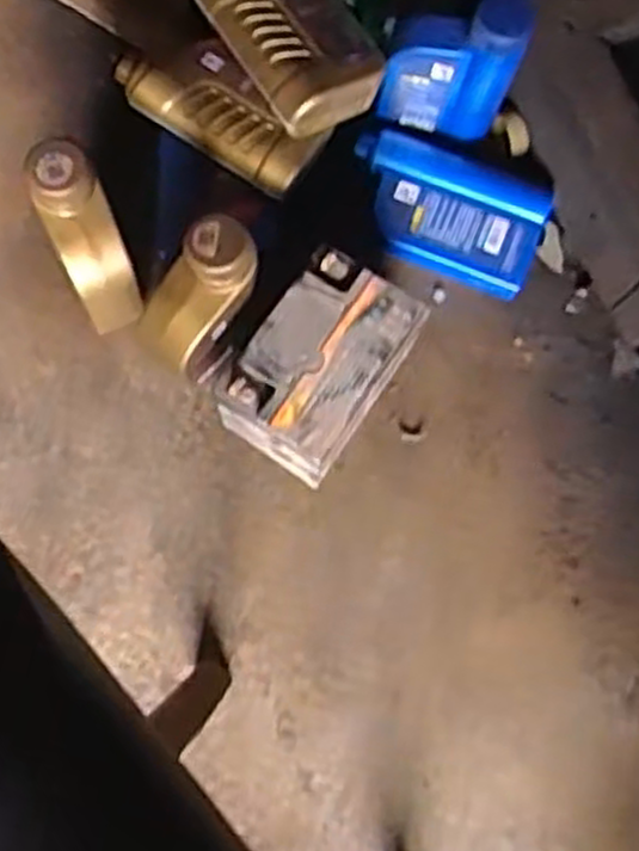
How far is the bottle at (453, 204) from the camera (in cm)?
101.2
